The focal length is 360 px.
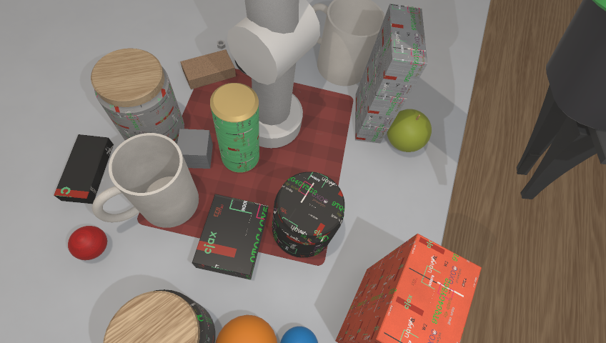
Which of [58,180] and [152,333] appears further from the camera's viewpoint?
[58,180]

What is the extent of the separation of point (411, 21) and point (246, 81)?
267 mm

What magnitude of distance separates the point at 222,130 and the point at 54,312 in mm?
279

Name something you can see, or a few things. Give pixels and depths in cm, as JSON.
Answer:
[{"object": "box", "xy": [390, 72], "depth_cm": 40.7}, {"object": "jar", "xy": [307, 214], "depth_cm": 37.9}, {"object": "mug", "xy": [148, 174], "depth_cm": 45.4}]

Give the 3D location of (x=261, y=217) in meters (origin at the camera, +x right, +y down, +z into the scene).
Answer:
(-0.051, 0.057, 0.444)

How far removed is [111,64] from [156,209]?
173 mm

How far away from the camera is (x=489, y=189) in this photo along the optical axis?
1.272 meters

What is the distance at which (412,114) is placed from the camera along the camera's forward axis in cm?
50.5

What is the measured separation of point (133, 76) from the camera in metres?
0.403

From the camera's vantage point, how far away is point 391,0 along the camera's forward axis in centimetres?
69.2

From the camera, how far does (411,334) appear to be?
0.898 ft

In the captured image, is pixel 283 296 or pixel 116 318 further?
pixel 283 296

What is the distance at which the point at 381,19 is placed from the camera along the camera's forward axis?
1.720 ft

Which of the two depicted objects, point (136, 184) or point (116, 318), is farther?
point (136, 184)

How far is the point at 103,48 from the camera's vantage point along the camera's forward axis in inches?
22.42

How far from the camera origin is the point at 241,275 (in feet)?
1.386

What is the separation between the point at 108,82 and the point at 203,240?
0.677ft

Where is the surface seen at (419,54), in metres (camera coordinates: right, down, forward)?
(0.129, -0.129, 0.395)
